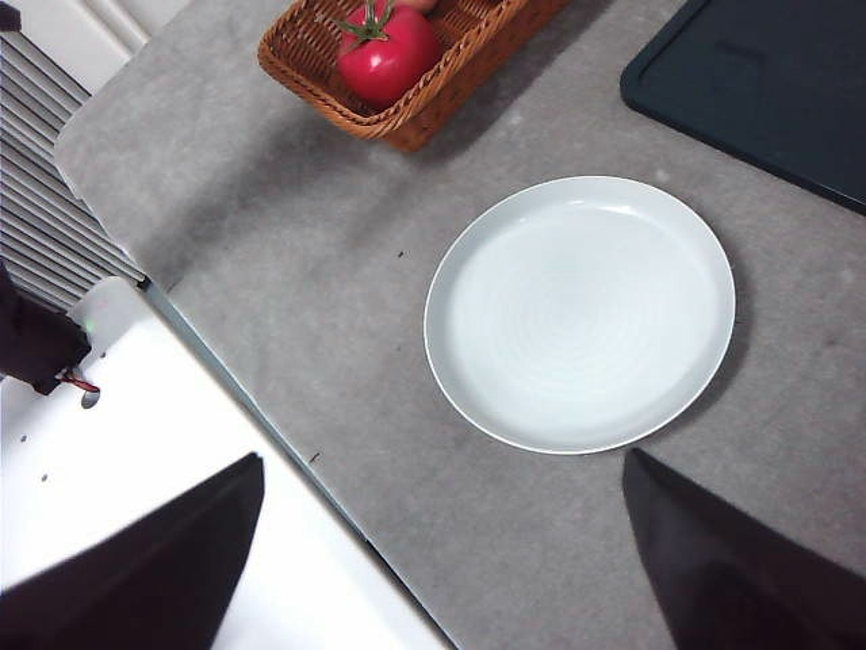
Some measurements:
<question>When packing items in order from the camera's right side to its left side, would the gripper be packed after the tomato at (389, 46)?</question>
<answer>No</answer>
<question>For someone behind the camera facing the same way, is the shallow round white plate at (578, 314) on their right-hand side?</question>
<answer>Yes</answer>
